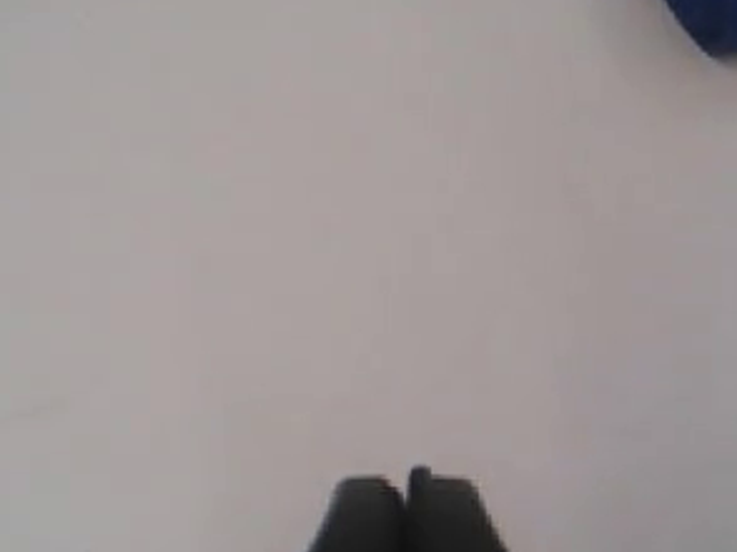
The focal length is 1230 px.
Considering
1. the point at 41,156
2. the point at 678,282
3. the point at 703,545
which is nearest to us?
the point at 703,545

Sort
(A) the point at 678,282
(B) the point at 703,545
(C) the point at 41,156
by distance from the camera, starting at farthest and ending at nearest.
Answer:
1. (C) the point at 41,156
2. (A) the point at 678,282
3. (B) the point at 703,545

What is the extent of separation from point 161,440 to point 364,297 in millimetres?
58

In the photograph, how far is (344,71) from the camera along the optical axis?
0.352m

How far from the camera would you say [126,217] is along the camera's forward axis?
321 mm

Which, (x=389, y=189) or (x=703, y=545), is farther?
(x=389, y=189)

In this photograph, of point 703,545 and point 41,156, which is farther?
point 41,156

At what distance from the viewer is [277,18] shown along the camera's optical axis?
1.223 feet

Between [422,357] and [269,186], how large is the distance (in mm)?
71

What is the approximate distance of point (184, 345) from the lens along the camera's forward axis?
29.1cm

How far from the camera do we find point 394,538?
10.1 cm

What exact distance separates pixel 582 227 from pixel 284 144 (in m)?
0.085

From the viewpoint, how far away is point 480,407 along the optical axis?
0.889 feet

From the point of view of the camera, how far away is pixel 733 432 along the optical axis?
0.260 metres

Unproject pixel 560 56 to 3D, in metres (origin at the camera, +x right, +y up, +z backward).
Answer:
(0.054, 0.062, -0.347)

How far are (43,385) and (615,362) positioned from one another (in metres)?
0.130

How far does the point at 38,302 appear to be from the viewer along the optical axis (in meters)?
0.304

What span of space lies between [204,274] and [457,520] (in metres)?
0.207

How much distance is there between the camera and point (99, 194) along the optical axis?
12.90 inches

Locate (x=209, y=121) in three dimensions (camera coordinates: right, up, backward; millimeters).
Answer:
(-44, 43, -343)

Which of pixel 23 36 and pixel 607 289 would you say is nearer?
pixel 607 289

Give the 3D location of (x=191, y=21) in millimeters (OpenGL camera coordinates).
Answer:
(-54, 78, -376)

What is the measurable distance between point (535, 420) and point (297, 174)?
9.9 cm
